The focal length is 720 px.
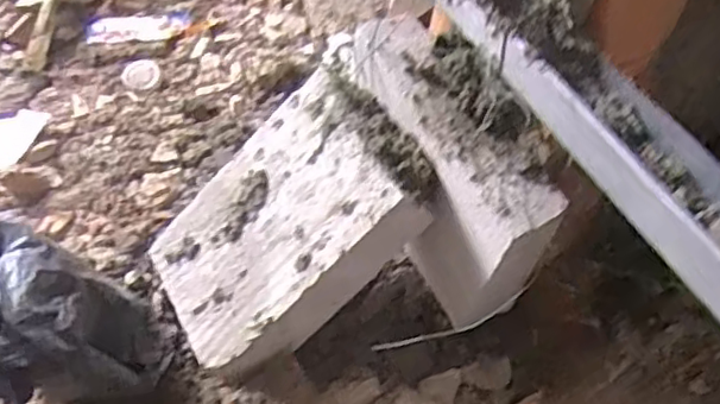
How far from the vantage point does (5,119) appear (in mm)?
968

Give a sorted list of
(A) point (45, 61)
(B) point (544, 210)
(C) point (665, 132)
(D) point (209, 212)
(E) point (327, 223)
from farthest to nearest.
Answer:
(A) point (45, 61)
(D) point (209, 212)
(E) point (327, 223)
(B) point (544, 210)
(C) point (665, 132)

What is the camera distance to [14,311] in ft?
1.98

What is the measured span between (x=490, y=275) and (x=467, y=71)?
0.20 metres

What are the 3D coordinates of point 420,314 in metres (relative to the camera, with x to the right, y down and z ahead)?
(0.068, 0.128, 0.817)

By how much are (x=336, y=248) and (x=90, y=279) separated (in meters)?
0.23

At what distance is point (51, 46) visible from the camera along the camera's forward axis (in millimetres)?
1038

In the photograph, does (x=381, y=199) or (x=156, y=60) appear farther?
(x=156, y=60)

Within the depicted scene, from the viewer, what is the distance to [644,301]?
0.84 m

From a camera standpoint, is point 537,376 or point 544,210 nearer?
point 544,210

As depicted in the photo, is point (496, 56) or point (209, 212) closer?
point (496, 56)

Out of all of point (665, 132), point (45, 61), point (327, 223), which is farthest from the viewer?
point (45, 61)

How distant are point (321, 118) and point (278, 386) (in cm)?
28.7

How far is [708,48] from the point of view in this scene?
2.639ft

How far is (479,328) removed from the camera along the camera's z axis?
785 mm

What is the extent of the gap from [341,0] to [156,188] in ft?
1.39

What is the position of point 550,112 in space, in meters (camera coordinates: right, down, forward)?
(0.140, -0.066, 0.528)

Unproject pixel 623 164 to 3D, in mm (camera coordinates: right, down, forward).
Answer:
(177, -25, 485)

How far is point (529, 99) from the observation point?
0.54 meters

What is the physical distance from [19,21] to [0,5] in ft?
0.15

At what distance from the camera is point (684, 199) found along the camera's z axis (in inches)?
20.20

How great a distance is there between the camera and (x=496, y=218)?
653 mm

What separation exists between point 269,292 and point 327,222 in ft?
0.31
